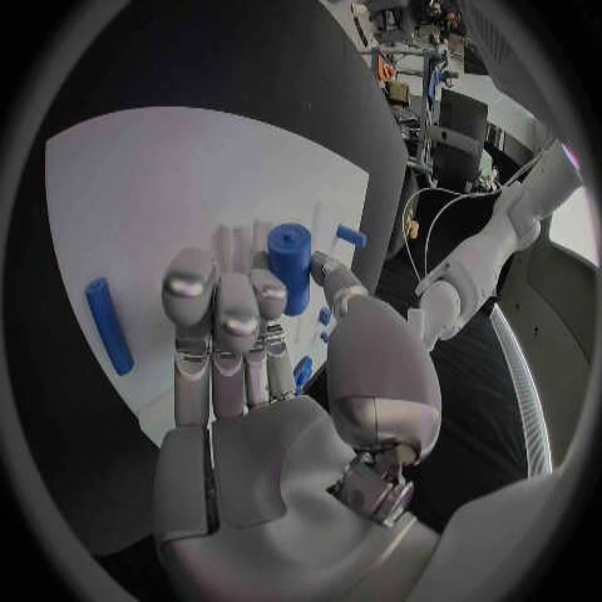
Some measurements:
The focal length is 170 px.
what is distance of the spot at (237,131) to the camera
I need it in mm. Tell me briefly.
=> Somewhere near 91 millimeters.
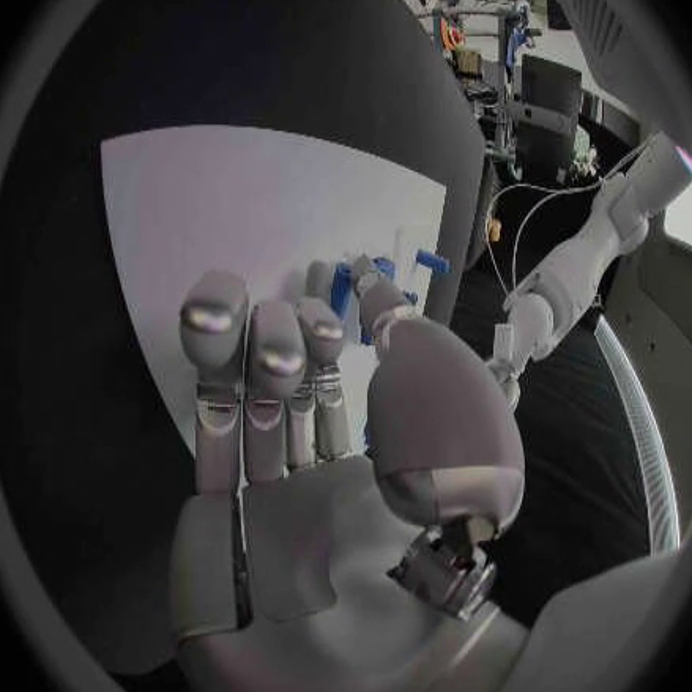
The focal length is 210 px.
what is distance of the spot at (473,289) to the camera
I need it in mm. Tell me briefly.
=> Somewhere near 2001 millimeters.
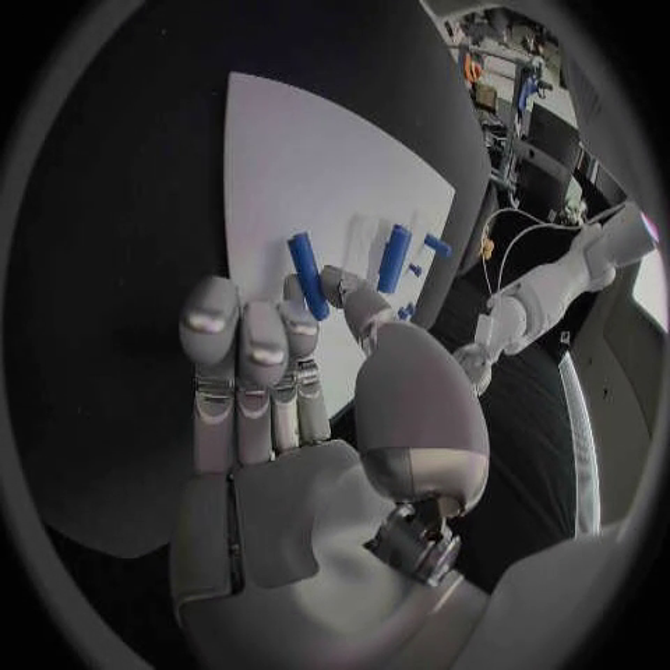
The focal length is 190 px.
what is distance of the spot at (406,207) to the camera
I need it in mm. Tell me briefly.
=> Somewhere near 201 millimeters.
